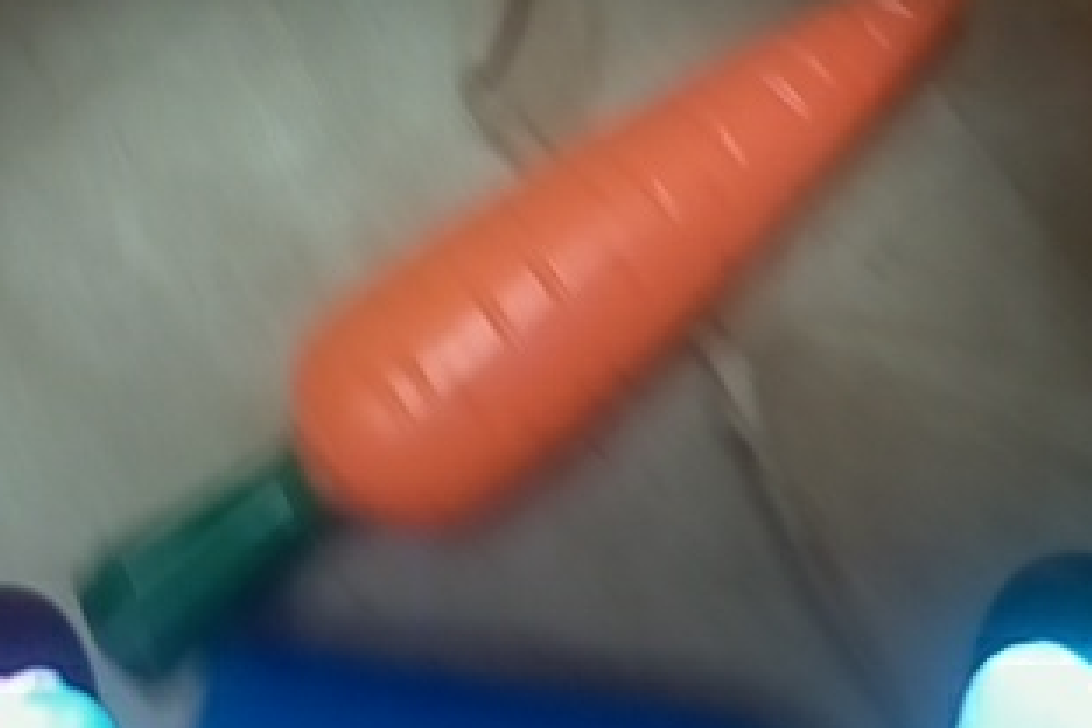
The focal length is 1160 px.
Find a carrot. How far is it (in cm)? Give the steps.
Position in the image: (481, 351)
Edge pixels: (459, 220), (606, 407)
Apparent size = √((606 − 459)² + (407 − 220)²) = 238 px
True size ≈ 2.7 cm
Depth = focal length × true size ÷ apparent size = 1160 × 2.7 ÷ 238 = 13.2 cm
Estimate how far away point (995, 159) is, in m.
0.157
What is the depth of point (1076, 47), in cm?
14.9
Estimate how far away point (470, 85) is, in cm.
14.5
